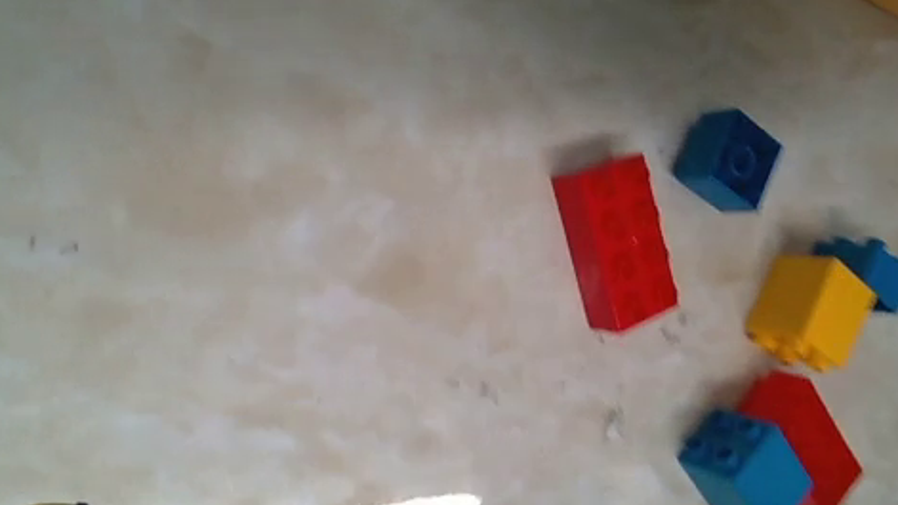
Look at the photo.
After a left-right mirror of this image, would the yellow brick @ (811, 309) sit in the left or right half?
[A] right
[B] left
B
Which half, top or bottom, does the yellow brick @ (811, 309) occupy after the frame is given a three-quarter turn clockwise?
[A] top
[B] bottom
A
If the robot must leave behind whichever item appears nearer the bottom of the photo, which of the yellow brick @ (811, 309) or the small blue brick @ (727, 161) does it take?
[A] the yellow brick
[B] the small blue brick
B
